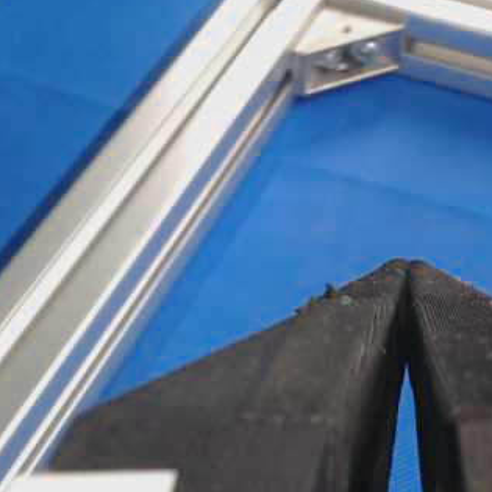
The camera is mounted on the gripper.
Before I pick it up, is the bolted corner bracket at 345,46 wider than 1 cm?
yep
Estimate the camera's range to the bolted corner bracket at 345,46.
33.4 cm
